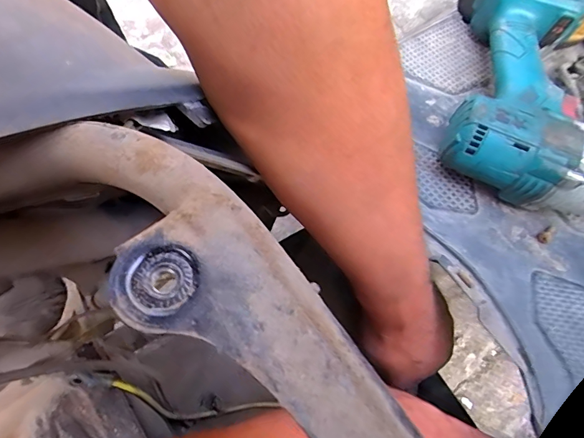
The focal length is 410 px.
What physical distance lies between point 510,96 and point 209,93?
23.6 centimetres

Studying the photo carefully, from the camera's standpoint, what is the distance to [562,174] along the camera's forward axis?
272 mm

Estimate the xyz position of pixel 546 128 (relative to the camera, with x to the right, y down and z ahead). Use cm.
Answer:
(17.2, -6.2, 27.6)

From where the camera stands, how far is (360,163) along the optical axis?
18.6 cm

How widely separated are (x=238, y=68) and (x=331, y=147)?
0.165 feet

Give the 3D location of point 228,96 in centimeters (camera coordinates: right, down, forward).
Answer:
(-2.7, -5.2, 17.4)

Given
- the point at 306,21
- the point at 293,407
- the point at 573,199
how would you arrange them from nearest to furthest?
the point at 293,407
the point at 306,21
the point at 573,199

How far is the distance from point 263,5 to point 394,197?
11.2cm

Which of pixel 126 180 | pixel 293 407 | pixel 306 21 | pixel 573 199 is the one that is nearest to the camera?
pixel 293 407

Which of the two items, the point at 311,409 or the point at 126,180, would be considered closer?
the point at 311,409

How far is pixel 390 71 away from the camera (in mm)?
169

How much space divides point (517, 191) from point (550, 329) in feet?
0.317

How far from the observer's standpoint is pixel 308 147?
0.175 metres

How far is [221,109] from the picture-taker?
0.184m

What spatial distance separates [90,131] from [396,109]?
0.127 metres

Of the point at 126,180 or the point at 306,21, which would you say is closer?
the point at 126,180

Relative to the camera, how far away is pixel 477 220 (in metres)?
0.319

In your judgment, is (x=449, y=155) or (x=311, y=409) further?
(x=449, y=155)

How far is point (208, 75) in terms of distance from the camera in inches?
6.86

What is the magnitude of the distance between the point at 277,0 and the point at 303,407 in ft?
0.400

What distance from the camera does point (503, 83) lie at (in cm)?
32.2

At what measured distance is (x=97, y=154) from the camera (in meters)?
0.113

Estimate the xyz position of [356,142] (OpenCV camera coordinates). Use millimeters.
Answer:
(28, -33, 178)
